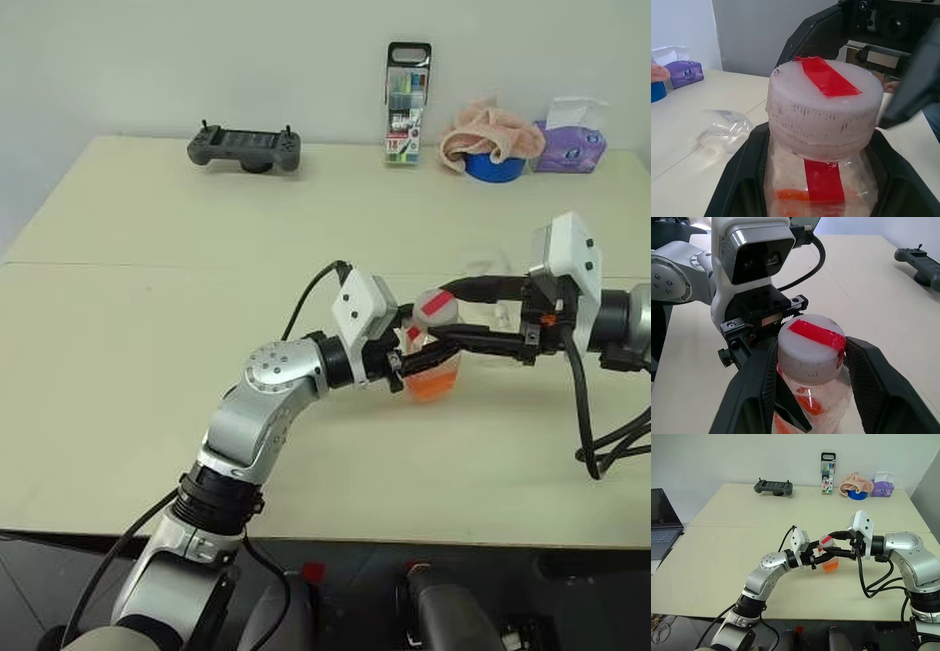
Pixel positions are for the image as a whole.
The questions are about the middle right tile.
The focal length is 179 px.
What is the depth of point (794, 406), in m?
0.101
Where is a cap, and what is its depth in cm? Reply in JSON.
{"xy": [810, 339], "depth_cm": 9.7}
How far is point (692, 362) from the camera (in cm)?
27.8
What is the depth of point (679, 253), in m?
0.198
